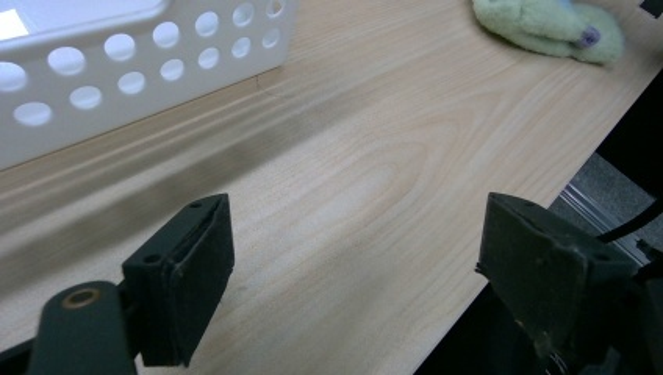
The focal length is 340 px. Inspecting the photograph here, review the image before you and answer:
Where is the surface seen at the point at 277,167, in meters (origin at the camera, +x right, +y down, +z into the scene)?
(-0.022, -0.008, 0.141)

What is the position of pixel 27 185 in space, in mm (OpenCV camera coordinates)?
(-102, -1, 113)

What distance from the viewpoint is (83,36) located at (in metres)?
0.09

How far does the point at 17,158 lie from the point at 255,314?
0.312 ft

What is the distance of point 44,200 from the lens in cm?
11.2

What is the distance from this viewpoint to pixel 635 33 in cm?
30.1

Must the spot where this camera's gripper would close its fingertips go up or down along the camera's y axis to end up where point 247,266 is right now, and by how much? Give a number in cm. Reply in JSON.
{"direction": "down", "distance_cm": 2.0}

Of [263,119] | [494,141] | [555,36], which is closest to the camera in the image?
[263,119]

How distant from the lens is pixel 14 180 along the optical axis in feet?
0.37

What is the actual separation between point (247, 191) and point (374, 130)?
69 millimetres

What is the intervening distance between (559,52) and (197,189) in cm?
26.3

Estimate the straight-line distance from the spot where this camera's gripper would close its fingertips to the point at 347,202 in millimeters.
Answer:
28

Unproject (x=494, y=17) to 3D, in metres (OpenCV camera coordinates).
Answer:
(0.112, -0.116, 0.230)

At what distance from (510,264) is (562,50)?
0.23m

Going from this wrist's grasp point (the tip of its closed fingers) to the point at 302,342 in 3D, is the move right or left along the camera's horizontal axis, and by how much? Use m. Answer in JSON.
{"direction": "left", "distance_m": 0.019}

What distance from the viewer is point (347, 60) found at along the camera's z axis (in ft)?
0.61

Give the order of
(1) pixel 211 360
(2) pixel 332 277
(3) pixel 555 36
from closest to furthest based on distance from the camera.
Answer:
(1) pixel 211 360 → (2) pixel 332 277 → (3) pixel 555 36

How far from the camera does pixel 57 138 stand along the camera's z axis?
115mm

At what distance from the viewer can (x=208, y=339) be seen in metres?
0.10

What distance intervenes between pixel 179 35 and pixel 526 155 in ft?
0.58

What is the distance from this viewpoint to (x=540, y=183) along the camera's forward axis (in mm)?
177

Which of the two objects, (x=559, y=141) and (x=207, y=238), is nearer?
(x=207, y=238)

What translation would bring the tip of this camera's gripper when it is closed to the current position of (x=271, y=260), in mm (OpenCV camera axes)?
(-31, 18, 8)

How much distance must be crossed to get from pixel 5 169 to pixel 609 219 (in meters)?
1.22

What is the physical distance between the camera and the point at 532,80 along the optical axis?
8.83 inches

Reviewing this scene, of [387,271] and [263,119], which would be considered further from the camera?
[263,119]
